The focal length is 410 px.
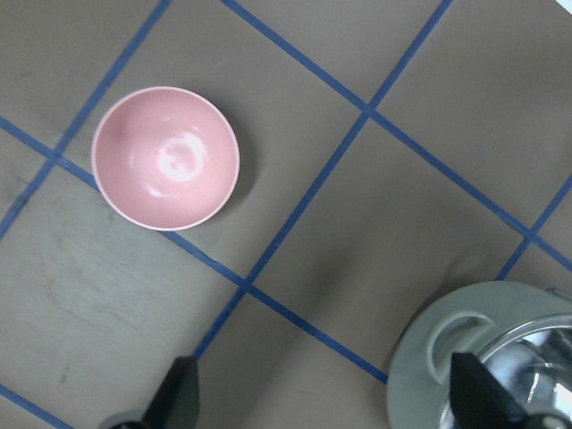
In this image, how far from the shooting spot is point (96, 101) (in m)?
0.437

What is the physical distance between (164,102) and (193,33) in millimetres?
96

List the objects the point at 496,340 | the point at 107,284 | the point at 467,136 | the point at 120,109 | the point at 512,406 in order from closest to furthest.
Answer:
the point at 512,406, the point at 496,340, the point at 120,109, the point at 107,284, the point at 467,136

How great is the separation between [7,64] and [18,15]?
52mm

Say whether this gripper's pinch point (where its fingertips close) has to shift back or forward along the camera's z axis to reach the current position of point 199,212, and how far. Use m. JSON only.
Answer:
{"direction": "forward", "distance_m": 0.259}

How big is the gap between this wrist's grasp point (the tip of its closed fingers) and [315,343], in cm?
32.5

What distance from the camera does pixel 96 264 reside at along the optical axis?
0.444 metres

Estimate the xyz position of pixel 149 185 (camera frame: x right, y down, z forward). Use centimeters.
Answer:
(-14.8, -3.0, 43.7)

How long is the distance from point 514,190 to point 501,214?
0.031m

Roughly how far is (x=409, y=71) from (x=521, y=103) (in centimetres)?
14.0

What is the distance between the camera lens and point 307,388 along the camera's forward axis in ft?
1.555

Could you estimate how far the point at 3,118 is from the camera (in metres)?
0.427

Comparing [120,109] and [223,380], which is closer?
[120,109]

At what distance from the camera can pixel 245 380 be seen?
1.529 feet

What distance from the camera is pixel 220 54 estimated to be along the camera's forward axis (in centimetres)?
44.6

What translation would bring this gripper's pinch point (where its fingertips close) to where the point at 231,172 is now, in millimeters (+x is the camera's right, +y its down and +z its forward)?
(-70, -99, 250)

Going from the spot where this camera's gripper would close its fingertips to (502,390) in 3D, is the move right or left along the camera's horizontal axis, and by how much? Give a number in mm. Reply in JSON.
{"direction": "right", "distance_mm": 49}

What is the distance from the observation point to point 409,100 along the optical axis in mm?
470

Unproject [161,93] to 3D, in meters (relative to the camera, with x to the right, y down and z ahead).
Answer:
(-0.121, -0.113, 0.389)

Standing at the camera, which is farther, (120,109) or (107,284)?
(107,284)

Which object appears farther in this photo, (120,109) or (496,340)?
(120,109)

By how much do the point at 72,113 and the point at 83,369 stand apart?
0.276 metres

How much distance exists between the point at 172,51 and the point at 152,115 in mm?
81

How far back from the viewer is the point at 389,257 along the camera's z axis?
47.6 centimetres

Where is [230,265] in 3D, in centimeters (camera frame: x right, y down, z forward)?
(-6.6, 5.8, 45.8)

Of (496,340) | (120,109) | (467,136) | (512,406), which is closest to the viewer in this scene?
(512,406)

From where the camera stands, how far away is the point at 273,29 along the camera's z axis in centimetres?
45.1
